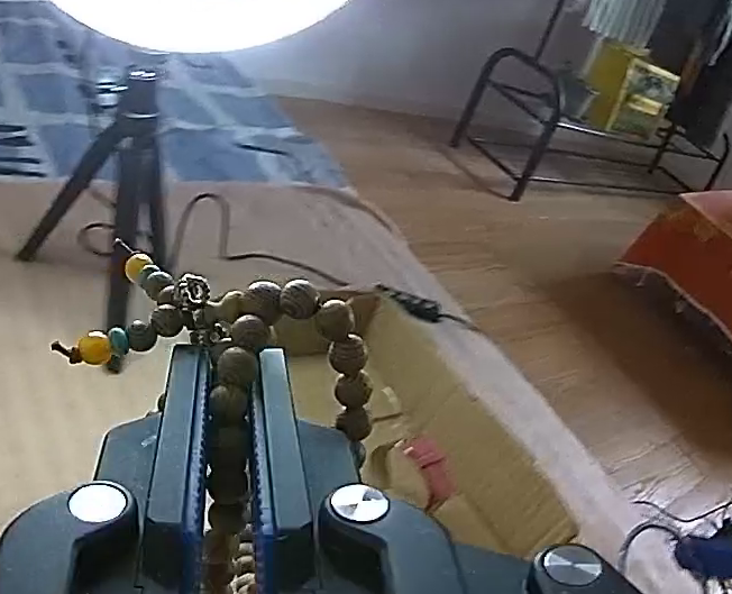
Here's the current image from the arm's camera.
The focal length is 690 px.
Operator: What depth does the camera see the point at x=305, y=478 at?
A. 0.09 meters
B. 0.05 meters
Robot: A
Operator: Estimate how far from the lens the point at x=188, y=248 is.
A. 0.32 meters
B. 0.60 meters
Robot: B
Operator: Would you say the point at x=99, y=14 is behind the point at x=520, y=18, depth-wise, from the camera's view?
A. No
B. Yes
Robot: A
Operator: Say the depth of the point at x=492, y=236.
A. 5.07 meters
B. 2.99 meters
C. 1.77 meters
Robot: C
